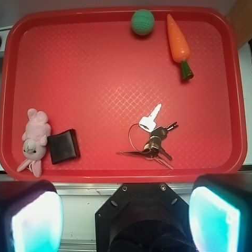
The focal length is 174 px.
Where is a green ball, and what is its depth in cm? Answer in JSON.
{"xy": [143, 22], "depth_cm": 28.9}
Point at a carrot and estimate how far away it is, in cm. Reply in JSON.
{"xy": [178, 45], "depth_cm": 28.9}
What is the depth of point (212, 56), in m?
0.306
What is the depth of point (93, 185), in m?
0.288
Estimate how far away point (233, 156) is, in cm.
28.5
